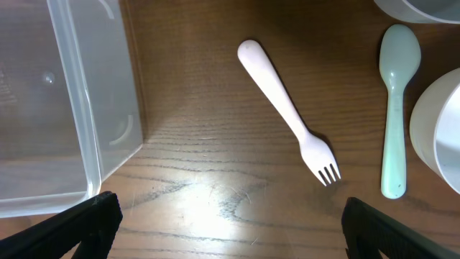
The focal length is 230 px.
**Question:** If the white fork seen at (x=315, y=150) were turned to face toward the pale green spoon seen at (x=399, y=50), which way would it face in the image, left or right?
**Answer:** right

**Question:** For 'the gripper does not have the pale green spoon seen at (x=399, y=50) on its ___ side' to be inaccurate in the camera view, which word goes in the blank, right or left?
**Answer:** right

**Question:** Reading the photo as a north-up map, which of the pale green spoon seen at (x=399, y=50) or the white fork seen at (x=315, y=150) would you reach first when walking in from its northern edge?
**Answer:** the pale green spoon

